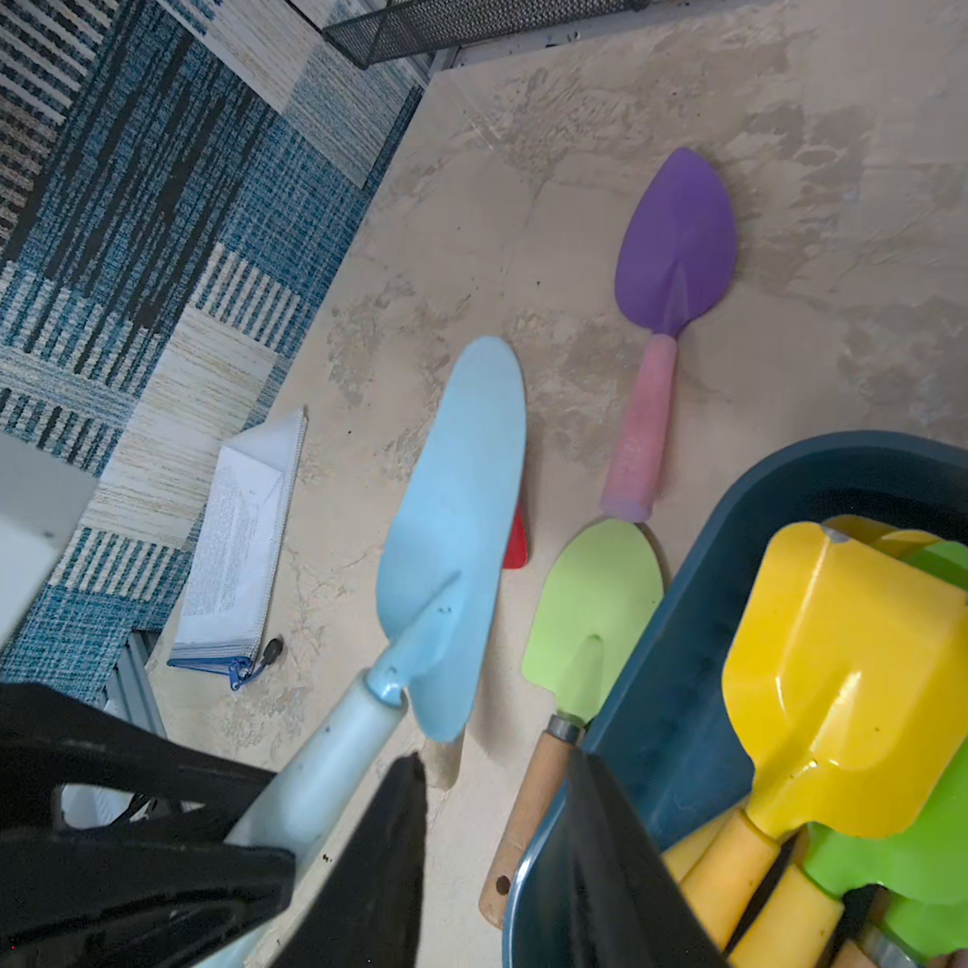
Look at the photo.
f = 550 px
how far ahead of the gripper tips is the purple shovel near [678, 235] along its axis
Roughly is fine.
approx. 295 millimeters
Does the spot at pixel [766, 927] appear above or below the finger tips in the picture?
below
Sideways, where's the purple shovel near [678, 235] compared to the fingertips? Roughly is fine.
right: 110 millimeters
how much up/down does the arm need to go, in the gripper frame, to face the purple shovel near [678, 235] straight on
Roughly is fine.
up: 63 millimeters
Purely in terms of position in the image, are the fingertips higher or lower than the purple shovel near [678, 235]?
lower
